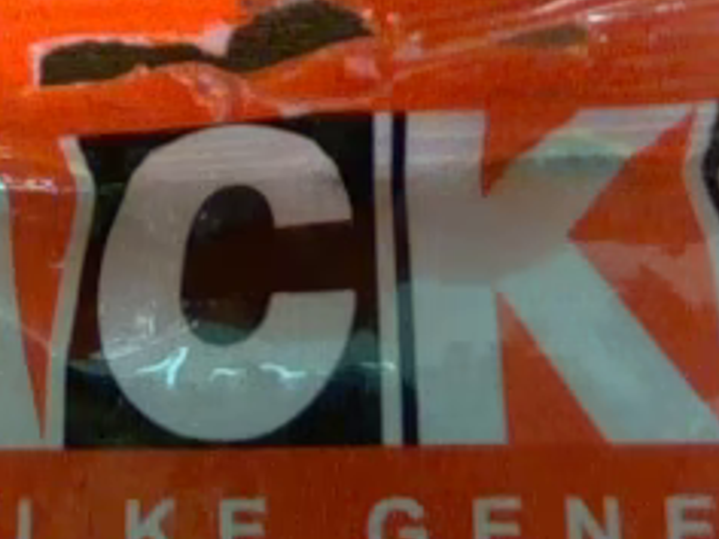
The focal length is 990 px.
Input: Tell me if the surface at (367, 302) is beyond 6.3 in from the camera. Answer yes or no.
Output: no
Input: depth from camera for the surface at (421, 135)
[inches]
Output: around 3.6 in
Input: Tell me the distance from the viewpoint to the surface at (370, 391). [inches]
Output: around 3.1 in
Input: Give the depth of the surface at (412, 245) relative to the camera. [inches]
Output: around 3.4 in
